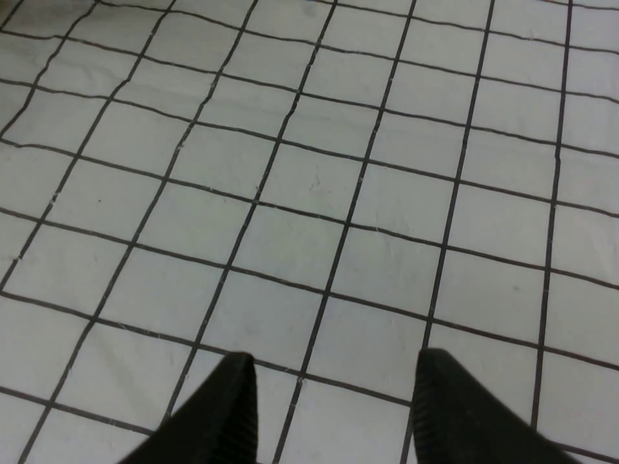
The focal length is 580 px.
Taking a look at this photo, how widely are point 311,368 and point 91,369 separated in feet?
0.311

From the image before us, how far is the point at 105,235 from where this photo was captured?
0.289 metres

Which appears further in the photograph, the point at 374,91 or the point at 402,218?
the point at 374,91

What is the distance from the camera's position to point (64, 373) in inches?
9.97

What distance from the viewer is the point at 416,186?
0.306 metres

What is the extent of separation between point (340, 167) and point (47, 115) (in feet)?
0.542

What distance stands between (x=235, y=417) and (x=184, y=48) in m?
0.306

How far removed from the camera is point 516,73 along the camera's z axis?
0.349 m

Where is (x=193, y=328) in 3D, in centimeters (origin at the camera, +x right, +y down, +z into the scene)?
(-5.3, 4.4, 26.4)

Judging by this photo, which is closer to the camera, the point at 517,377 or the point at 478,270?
the point at 517,377

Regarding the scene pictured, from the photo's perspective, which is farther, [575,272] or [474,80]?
[474,80]

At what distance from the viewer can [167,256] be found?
0.283 m

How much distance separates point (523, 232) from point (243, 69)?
0.184m

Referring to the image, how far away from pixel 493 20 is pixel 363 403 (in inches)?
10.23

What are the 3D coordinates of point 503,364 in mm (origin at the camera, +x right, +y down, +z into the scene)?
(85, 58, 255)

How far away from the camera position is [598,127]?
32.7 cm

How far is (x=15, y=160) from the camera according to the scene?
12.26 inches

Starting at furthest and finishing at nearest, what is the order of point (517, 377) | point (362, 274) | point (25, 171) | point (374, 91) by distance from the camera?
point (374, 91)
point (25, 171)
point (362, 274)
point (517, 377)

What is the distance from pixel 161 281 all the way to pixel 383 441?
0.124 m

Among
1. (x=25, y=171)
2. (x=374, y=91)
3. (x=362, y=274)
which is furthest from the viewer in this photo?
(x=374, y=91)

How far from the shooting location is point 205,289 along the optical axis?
0.274m

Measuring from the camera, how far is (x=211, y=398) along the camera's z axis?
0.311 ft

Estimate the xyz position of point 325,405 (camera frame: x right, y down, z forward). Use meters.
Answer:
(0.007, 0.074, 0.246)
